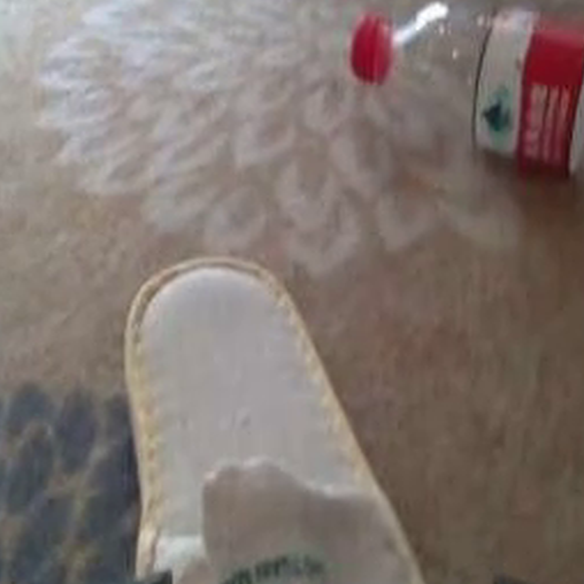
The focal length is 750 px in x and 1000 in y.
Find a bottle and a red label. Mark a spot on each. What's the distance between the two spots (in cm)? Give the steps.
Bottle: at (566, 100), depth ≈ 42.4 cm
Red label: at (559, 44), depth ≈ 42.8 cm
Gap in the image plane ≈ 2.5 cm
Depth gap = 42.8 − 42.4 = 0.4 cm
Distance = √(gap in the image plane² + depth gap²) = √(2.5² + 0.4²) = 2.5 cm
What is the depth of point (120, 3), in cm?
65.6
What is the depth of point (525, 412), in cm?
34.8
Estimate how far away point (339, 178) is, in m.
0.475
